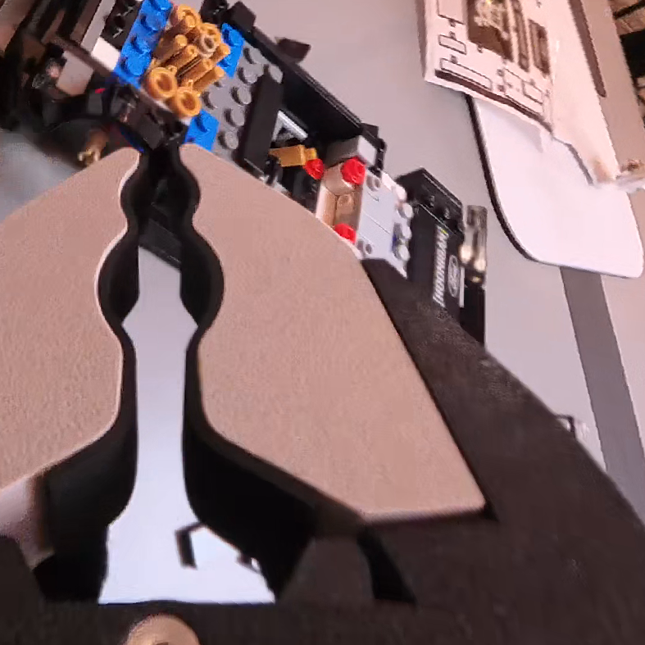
Input: So how far away from us is the spot at pixel x=518, y=6 in this picture, in cm? Digits only.
Output: 36
Input: What's nearer the camera in this picture, the spot at pixel x=563, y=186 or the spot at pixel x=78, y=363?
Output: spot at pixel x=78, y=363
Input: Between the spot at pixel x=370, y=624 and the spot at pixel x=67, y=126, what's closest to the camera?
Output: spot at pixel x=370, y=624
Input: Distance, the spot at pixel x=401, y=301 to the spot at pixel x=67, y=126, in cm? Digits only.
Output: 9
Input: What's the distance to the spot at pixel x=509, y=553 from the camera position, in cm? Digits only.
Output: 7
Input: At what distance from the camera does the spot at pixel x=401, y=301 appear, in cm? Digits only.
Output: 9
Input: dist the spot at pixel x=518, y=6 to the spot at pixel x=563, y=186, in cm? Digits only.
Output: 10
